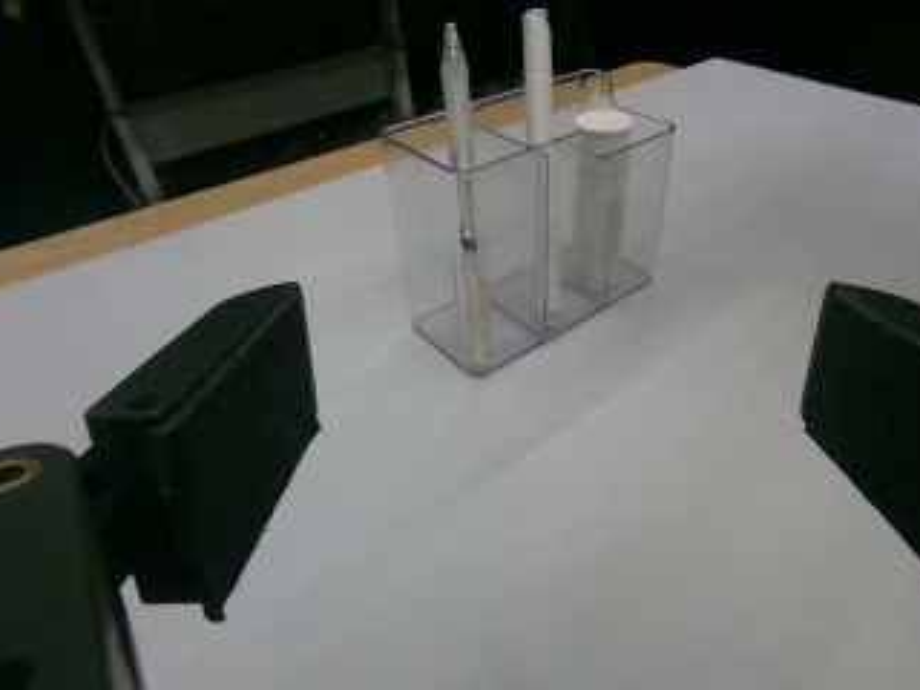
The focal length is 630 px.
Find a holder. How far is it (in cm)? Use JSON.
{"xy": [504, 288], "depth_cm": 27.1}
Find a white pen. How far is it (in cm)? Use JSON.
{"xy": [539, 35], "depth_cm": 27.9}
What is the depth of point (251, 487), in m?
0.080
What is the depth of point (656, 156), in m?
0.294
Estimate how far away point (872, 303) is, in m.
0.092
